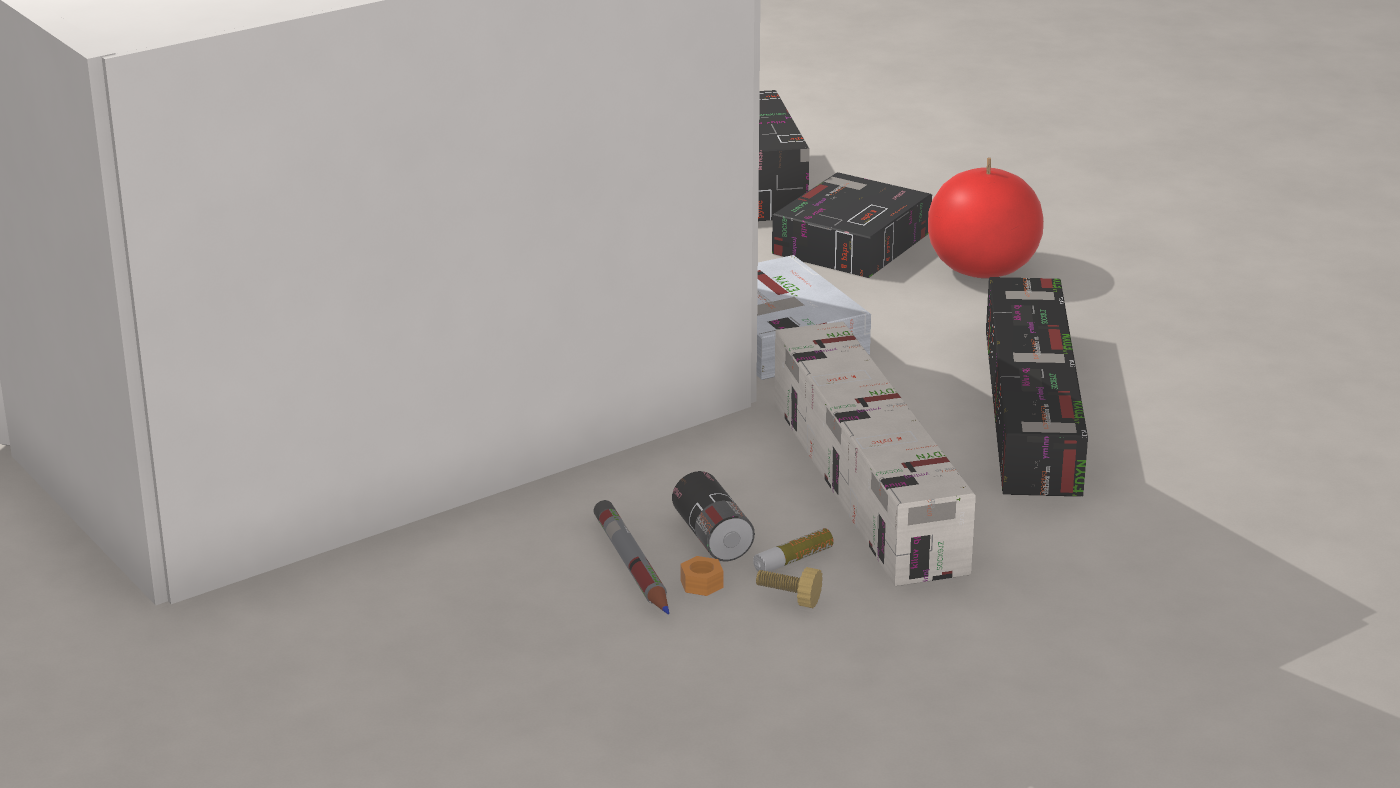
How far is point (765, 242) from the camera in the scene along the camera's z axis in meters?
1.567

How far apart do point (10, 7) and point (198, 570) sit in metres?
0.283

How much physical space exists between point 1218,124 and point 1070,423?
0.562 meters

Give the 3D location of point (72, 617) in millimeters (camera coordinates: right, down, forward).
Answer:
(-305, 109, 1170)

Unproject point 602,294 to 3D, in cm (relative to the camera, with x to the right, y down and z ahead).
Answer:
(-5.1, -5.2, 126.8)

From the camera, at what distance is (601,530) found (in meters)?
1.242

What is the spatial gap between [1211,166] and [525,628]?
735mm

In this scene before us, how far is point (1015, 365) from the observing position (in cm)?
132.7

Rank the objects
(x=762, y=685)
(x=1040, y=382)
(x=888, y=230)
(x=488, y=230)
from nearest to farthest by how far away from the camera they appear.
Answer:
(x=762, y=685) < (x=488, y=230) < (x=1040, y=382) < (x=888, y=230)

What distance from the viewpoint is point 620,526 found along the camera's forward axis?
1.225 metres

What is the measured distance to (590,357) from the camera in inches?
50.37

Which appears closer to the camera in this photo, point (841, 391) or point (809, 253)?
point (841, 391)

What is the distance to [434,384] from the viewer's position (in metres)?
1.225

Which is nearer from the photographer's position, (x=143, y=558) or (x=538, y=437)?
(x=143, y=558)

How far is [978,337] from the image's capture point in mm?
1442

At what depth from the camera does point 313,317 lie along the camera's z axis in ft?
3.825

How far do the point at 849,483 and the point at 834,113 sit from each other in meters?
0.588
